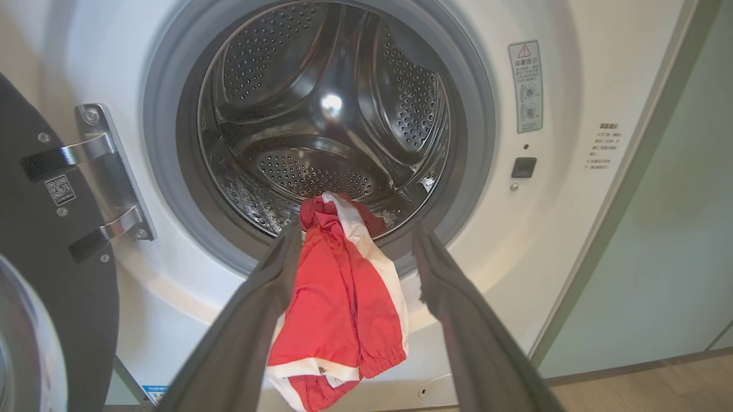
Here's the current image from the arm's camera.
1. Given the spot at column 81, row 296 and the spot at column 350, row 107, return the one closer to the camera.
The spot at column 81, row 296
2. Work out which of the spot at column 677, row 291 and the spot at column 555, row 23 is closer to the camera.
The spot at column 555, row 23
3. Of the spot at column 544, row 32 and the spot at column 113, row 337, which sits deeper in the scene?
The spot at column 113, row 337
4. Let me know whether the spot at column 200, row 66 is farther from the camera than 500 mm.
No
5. dist the spot at column 677, row 291 to the spot at column 81, row 296?
~743 mm
